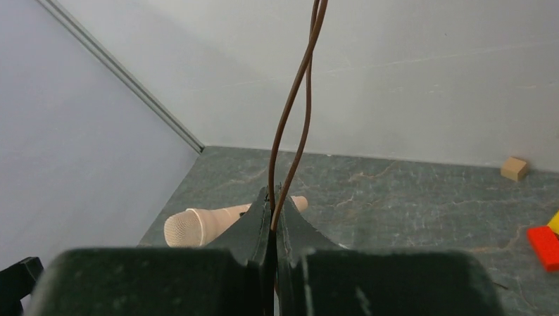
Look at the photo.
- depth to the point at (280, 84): 62.5cm
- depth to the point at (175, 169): 108.2cm
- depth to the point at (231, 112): 81.7cm
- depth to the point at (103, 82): 88.7cm
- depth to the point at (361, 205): 60.8cm
